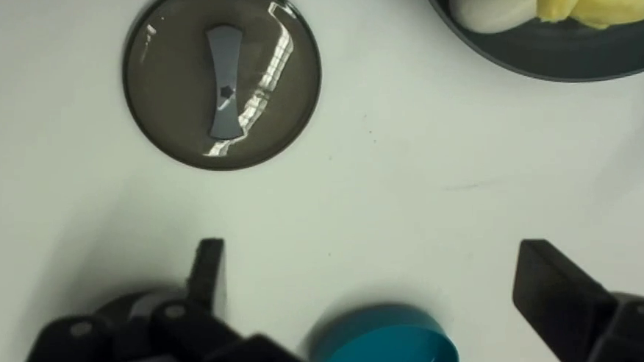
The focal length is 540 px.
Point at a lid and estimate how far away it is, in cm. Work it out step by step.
Position in the image: (181, 87)
Edge pixels: (121, 73), (320, 73)
Apparent size = 320 - 121 = 199 px
True size ≈ 11.4 cm
Depth = focal length × true size / apparent size = 540 × 11.4 / 199 = 30.9 cm
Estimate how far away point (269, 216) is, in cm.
36.4
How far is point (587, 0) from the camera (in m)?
0.252
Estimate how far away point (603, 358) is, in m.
0.093
